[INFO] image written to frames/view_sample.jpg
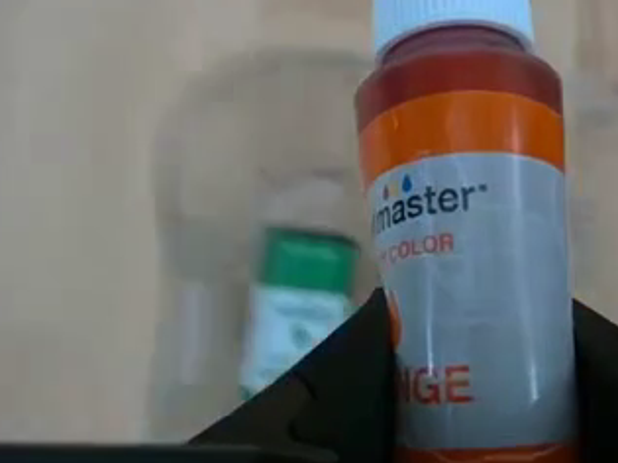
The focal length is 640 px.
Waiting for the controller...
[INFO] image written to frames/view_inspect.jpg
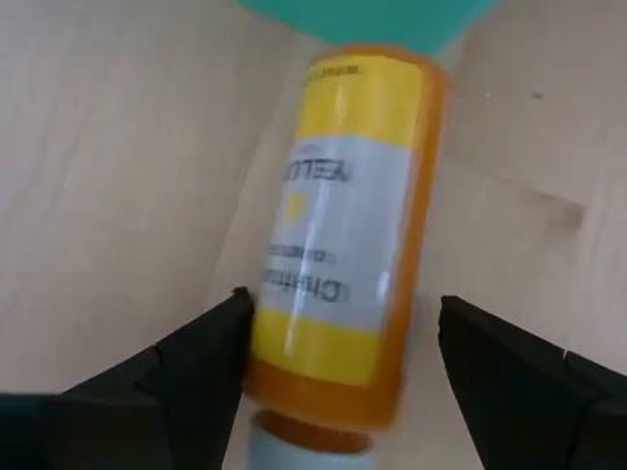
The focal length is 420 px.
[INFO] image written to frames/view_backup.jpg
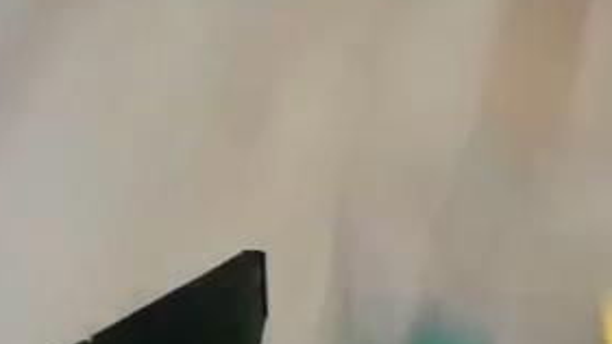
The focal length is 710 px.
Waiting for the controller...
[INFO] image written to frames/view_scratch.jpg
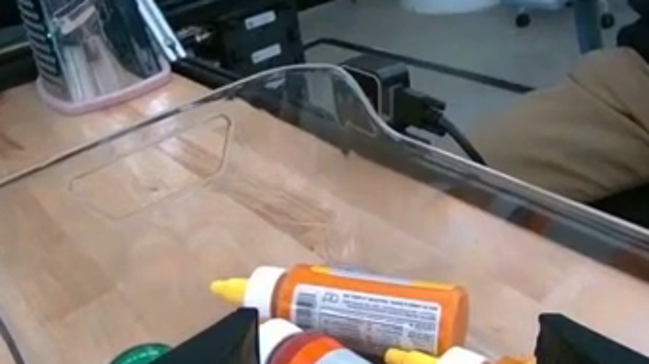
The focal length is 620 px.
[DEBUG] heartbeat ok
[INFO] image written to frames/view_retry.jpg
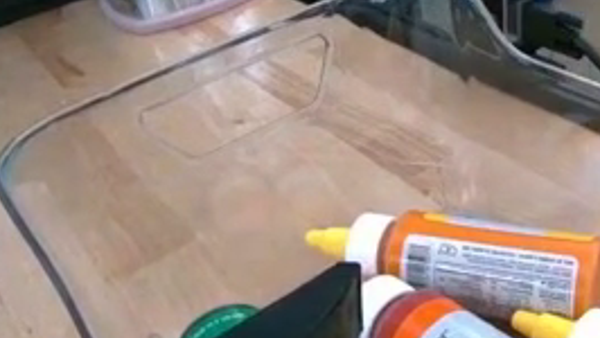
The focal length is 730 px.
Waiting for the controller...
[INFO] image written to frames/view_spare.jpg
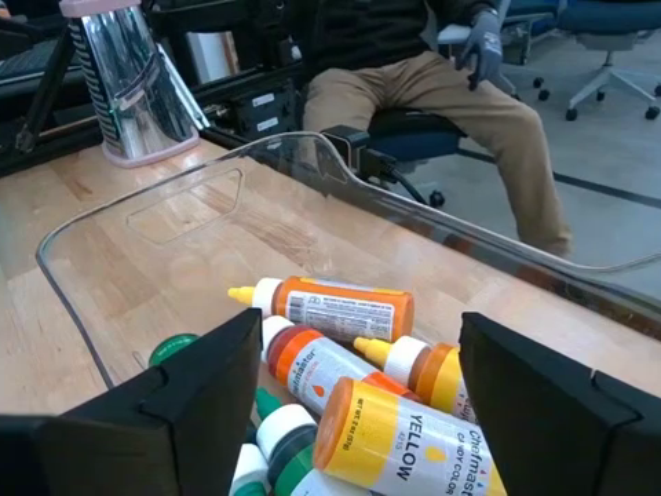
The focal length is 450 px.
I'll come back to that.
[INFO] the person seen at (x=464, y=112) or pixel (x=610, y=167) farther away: Pixel (x=610, y=167)
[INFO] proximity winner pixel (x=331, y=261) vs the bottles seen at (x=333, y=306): The bottles seen at (x=333, y=306)
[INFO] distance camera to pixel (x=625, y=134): 181.0 cm
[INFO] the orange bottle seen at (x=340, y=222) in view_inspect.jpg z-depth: 8.2 cm
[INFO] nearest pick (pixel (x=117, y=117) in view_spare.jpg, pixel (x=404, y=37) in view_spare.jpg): Pixel (x=117, y=117) in view_spare.jpg
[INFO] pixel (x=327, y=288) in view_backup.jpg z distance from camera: 29.7 cm
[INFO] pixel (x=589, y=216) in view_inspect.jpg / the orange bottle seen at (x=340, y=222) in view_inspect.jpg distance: 8.5 cm
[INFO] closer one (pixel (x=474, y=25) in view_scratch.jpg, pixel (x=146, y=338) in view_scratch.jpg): Pixel (x=146, y=338) in view_scratch.jpg
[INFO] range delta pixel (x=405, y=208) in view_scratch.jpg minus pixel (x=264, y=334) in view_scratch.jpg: 11.9 cm
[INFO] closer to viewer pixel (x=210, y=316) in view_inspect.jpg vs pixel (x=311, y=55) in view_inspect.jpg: Pixel (x=210, y=316) in view_inspect.jpg
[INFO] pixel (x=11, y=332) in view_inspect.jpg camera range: 10.3 cm
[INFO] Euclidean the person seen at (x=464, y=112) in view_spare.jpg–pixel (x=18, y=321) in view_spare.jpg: 82.3 cm
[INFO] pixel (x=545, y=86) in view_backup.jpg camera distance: 32.4 cm
